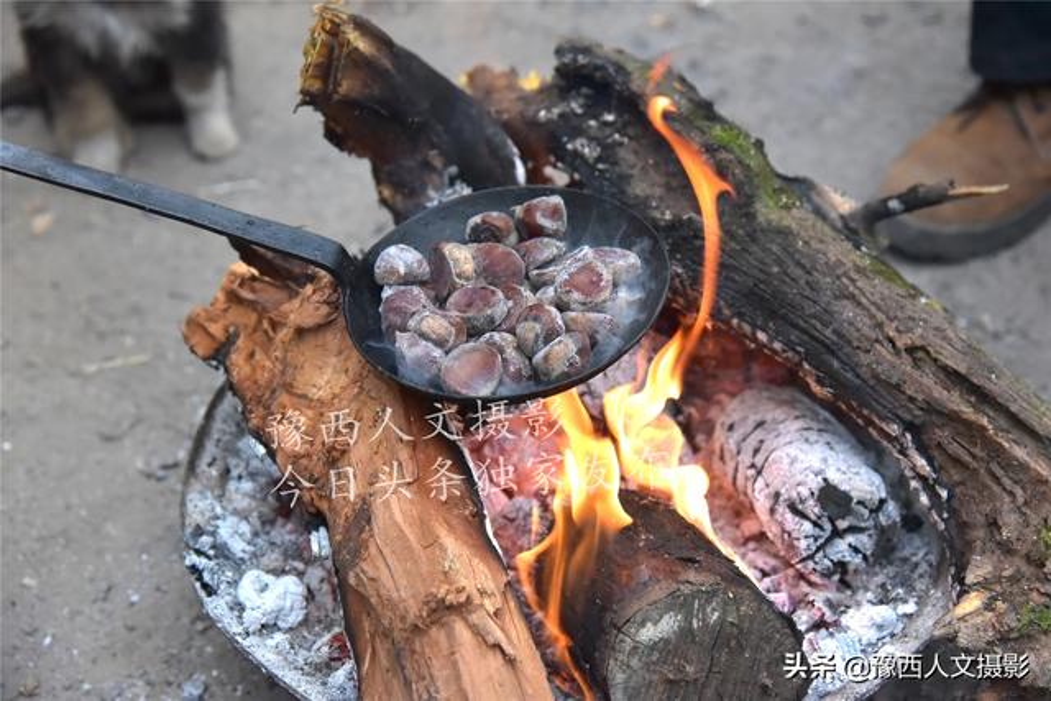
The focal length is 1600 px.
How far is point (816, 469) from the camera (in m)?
0.888
